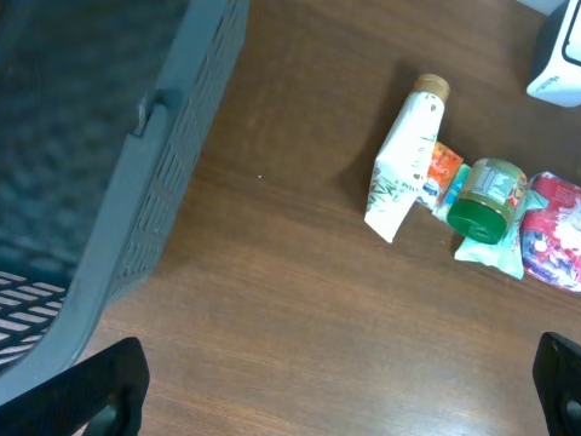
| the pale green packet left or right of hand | Right. |
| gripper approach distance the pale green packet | 13 inches. |
